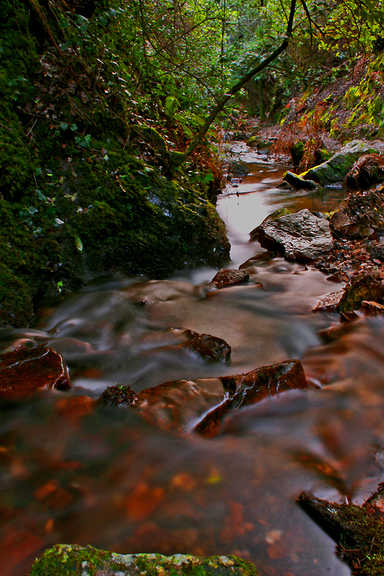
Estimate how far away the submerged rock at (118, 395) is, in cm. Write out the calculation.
Edge pixels: (98, 399), (137, 399)
True size ≈ 30.3 cm
Apparent size = 137 - 98 = 39 px
Focal length ≈ 340 px
Distance = focal length * true size / apparent size = 340 * 30.3 / 39 = 264.2 cm
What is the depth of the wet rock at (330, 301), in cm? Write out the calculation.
Edge pixels: (312, 311), (344, 289)
True size ≈ 48.0 cm
Apparent size = sqrt((344 - 312)^2 + (311 - 289)^2) = 39 px
Distance = focal length * true size / apparent size = 340 * 48.0 / 39 = 418.5 cm
